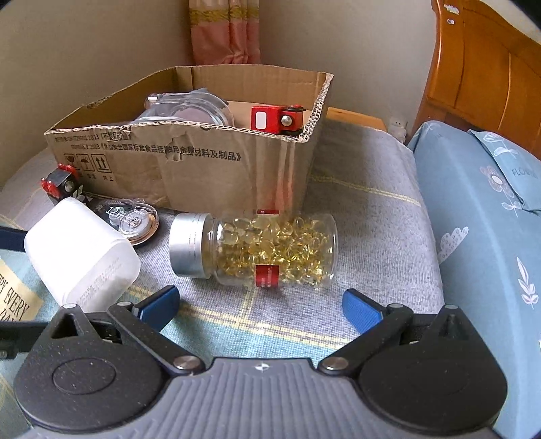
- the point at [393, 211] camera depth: 21.0 cm.
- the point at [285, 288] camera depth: 15.8 cm.
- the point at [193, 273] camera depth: 14.0 cm.
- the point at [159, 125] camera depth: 13.6 cm.
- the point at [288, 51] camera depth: 88.1 cm.
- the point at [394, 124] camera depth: 98.6 cm.
